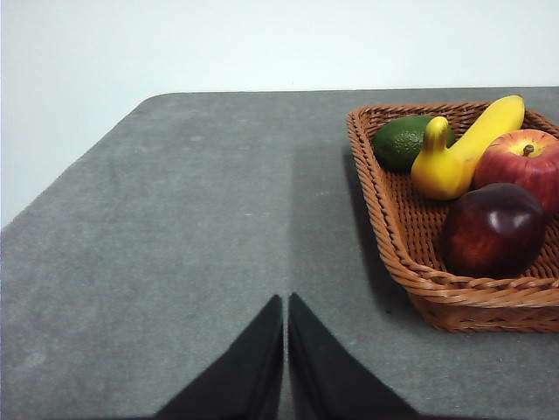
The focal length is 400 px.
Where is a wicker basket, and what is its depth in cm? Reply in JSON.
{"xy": [384, 220], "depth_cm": 26.2}
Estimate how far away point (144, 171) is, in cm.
45.7
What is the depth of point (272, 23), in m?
0.65
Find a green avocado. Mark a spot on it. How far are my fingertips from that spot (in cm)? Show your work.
Where the fingertips would meet: pixel (289, 305), depth ~ 12.3 cm
Green avocado: pixel (403, 143), depth ~ 38.7 cm
Forward = object depth - fingertip depth = 38.7 - 12.3 = 26.4 cm
Right of the fingertips ~ 11.4 cm
Down from the fingertips ~ -9.5 cm
Total distance = sqrt(forward**2 + right**2 + down**2) = sqrt(26.4**2 + 11.4**2 + (-9.5)**2) = 30.3 cm
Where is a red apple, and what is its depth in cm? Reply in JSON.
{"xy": [521, 159], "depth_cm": 29.8}
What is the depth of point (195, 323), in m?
0.27
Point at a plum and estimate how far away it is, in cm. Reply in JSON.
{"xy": [493, 229], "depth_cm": 24.8}
